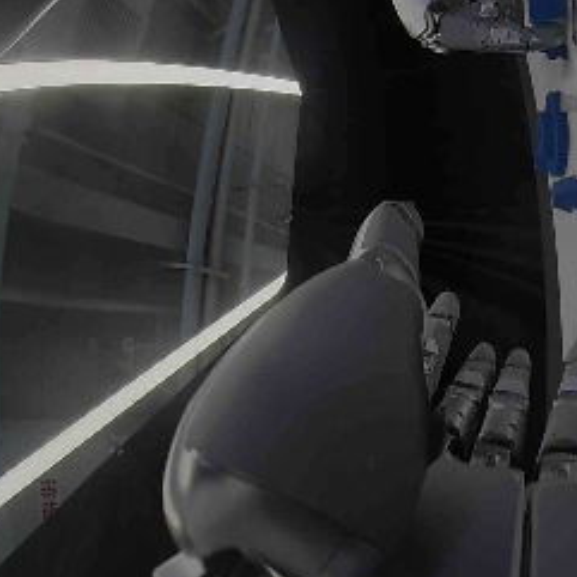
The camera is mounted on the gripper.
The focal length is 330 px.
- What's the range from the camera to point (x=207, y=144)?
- about 7.3 ft
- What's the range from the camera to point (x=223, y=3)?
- about 8.3 ft
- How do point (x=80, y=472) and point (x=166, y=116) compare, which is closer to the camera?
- point (x=80, y=472)
